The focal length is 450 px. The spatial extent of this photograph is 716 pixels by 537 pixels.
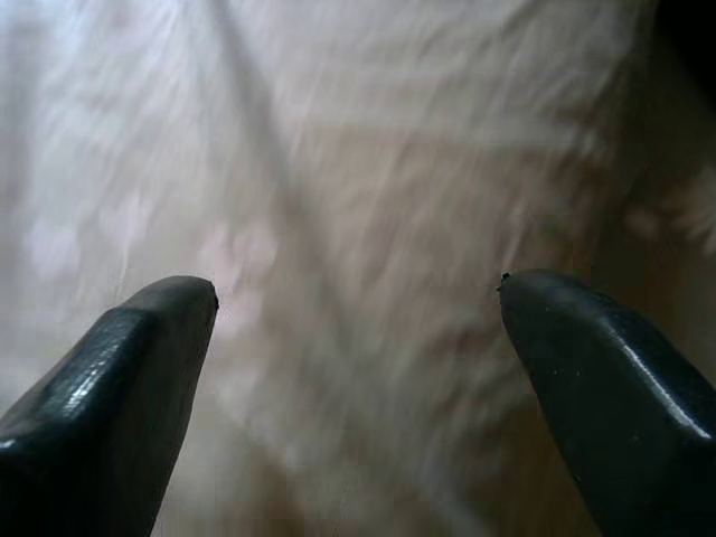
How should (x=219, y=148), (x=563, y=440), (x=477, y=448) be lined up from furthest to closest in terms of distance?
(x=219, y=148) > (x=477, y=448) > (x=563, y=440)

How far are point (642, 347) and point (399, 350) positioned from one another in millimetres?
76

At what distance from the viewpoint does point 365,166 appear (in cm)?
15.6

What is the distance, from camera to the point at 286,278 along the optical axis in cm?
14.3

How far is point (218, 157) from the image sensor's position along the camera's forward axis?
160 mm

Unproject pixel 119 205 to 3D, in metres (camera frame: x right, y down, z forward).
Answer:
(-0.083, -0.020, 0.155)

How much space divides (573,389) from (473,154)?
0.104 metres

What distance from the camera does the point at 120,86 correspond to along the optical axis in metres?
0.180

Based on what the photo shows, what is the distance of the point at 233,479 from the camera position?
12.4 cm

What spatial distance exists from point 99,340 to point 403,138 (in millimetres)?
123

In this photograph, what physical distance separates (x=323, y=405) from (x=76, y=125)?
14.5 cm

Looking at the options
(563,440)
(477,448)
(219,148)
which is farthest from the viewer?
(219,148)

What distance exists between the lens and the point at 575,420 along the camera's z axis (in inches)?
2.96

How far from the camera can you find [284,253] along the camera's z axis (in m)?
0.146

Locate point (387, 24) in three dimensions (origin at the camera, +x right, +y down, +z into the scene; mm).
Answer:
(13, -97, 180)

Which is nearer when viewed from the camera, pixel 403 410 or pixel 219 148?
pixel 403 410

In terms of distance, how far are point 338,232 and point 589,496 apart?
99mm

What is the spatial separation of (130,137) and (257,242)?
69mm

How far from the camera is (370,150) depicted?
0.518 feet

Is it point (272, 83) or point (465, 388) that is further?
point (272, 83)

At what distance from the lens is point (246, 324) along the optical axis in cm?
14.0

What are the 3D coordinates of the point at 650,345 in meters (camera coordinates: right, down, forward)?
(0.042, 0.012, 0.064)
